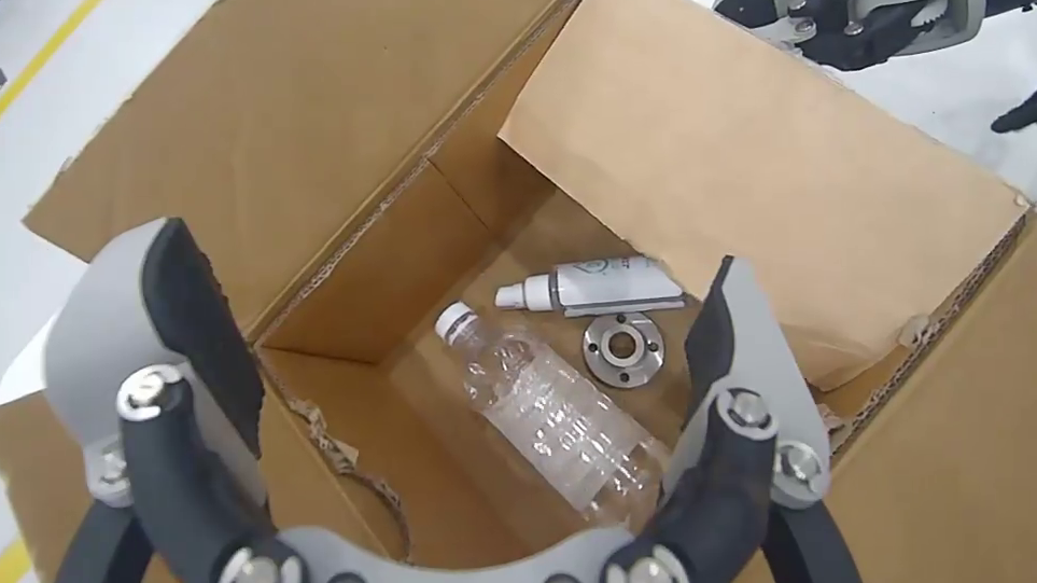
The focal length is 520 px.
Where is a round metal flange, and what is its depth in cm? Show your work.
Location: (625, 348)
Edges: (584, 350), (663, 350)
Size in pixels = 663 − 584 = 79 px
True size ≈ 5.3 cm
Distance = focal length × true size ÷ size in pixels = 520 × 5.3 ÷ 79 = 34.9 cm
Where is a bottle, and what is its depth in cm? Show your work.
Location: (572, 434)
Edges: (516, 447), (582, 375)
Size in pixels = √((582 − 516)² + (447 − 375)²) = 98 px
True size ≈ 6.6 cm
Distance = focal length × true size ÷ size in pixels = 520 × 6.6 ÷ 98 = 35.0 cm
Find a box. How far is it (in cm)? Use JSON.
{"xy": [323, 126], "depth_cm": 26.4}
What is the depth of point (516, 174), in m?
0.37
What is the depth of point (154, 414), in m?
0.08
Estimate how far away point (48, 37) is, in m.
1.89
